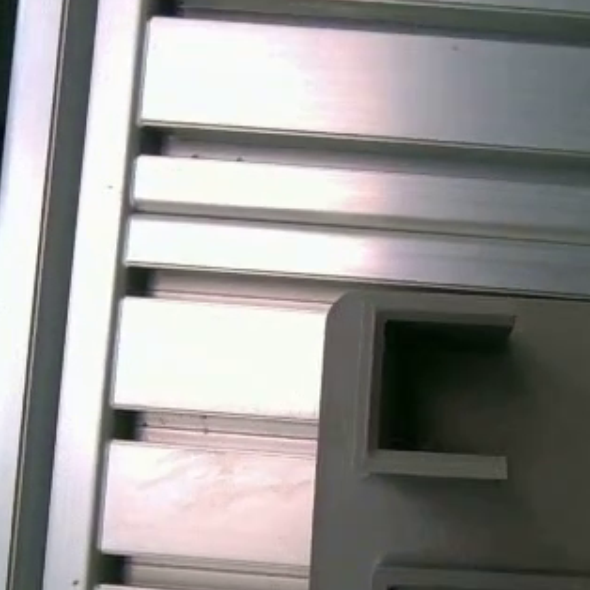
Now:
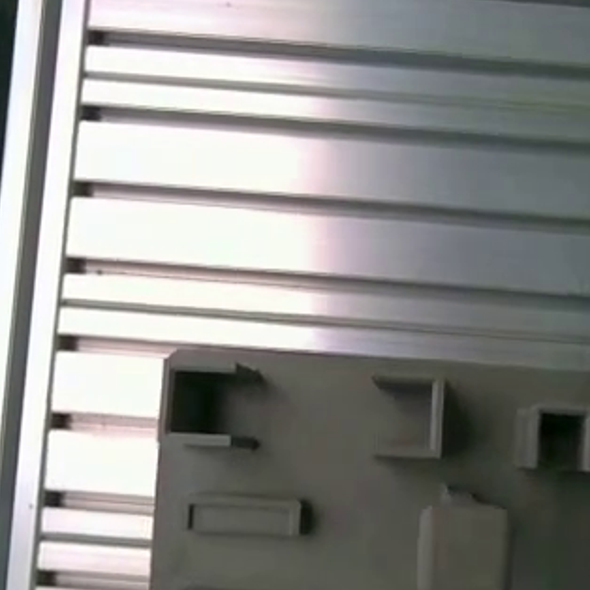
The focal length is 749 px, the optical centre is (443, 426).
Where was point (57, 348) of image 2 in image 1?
[122, 292]
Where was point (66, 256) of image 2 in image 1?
[139, 125]
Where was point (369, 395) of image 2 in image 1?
out of view
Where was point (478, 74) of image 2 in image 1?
out of view
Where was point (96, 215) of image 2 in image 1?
[194, 49]
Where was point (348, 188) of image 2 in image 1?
out of view
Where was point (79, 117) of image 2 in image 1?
out of view
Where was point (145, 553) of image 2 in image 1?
out of view
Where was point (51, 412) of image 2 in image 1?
[111, 409]
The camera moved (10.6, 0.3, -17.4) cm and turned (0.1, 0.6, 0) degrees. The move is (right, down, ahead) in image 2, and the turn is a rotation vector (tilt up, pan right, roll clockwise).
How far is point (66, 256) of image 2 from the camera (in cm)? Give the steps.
Same point in image 1: (139, 125)
Lens distortion: small
Corrected for the turn = (139, 125) rotated by (-0.1, -0.6, 0) degrees = (130, 125)
Disparity in y = 125 - 256 = -131 px
Pixels from centre = 125 - 426 = -301 px
Depth = (focal length * move down - pixels from centre * move ahead) / disparity = (749 * 0.3 - (-301) * (-17.4)) / (-131) = (224.7 - 5237.4) / (-131) = -5012.7 / (-131) = 38.3 cm
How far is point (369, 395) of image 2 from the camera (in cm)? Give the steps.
Same point in image 1: out of view, so can't triangulate
Depth by eye ≈ 37.2 cm
